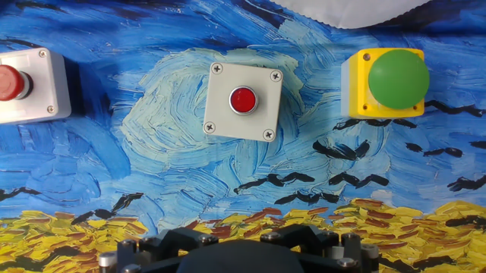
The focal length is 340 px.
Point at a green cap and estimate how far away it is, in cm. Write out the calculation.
Position in the image: (399, 79)
Edge pixels: (368, 79), (429, 79)
Apparent size = 429 - 368 = 61 px
Real size ≈ 6.1 cm
Distance from the camera = focal length * real size / apparent size = 340 * 6.1 / 61 = 34.0 cm
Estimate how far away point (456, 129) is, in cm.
43.1
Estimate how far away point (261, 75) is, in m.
0.345
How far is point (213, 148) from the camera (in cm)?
42.5
